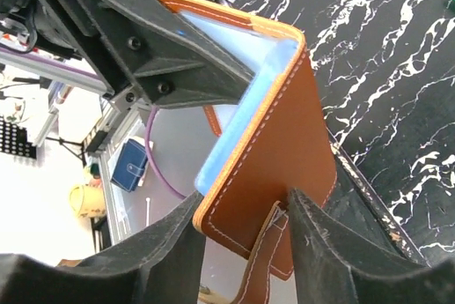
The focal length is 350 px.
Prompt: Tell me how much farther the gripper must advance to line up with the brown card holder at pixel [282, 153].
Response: approx. 6 mm

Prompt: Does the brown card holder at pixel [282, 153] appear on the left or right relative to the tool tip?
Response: right

